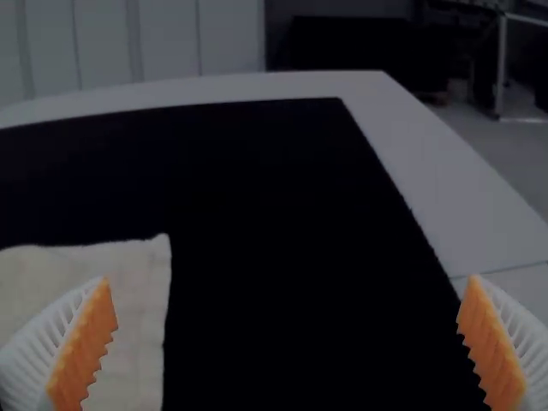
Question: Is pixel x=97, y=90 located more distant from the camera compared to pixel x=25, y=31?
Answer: no

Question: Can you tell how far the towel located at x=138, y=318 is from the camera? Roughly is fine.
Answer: 0.4 m

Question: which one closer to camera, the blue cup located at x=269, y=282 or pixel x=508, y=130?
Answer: blue cup not found

